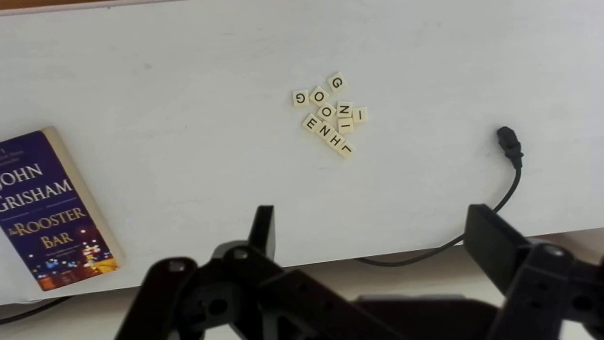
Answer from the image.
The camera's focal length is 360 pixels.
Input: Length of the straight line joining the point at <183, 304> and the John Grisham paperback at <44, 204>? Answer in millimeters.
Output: 435 mm
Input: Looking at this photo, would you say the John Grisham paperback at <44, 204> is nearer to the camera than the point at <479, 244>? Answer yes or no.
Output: No
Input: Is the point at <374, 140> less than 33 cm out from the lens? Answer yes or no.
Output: No
